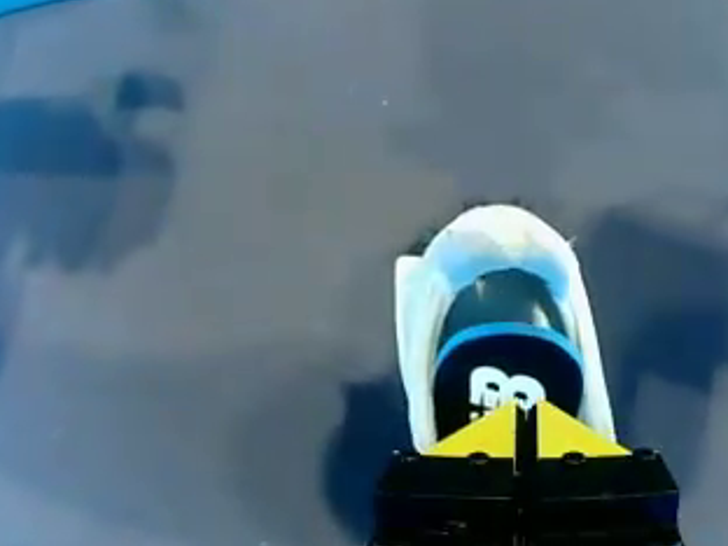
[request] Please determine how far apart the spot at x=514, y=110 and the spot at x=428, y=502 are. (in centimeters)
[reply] about 24.4 cm
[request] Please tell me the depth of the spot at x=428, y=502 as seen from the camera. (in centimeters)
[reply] about 7.7 cm
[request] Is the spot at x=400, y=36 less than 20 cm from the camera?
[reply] no
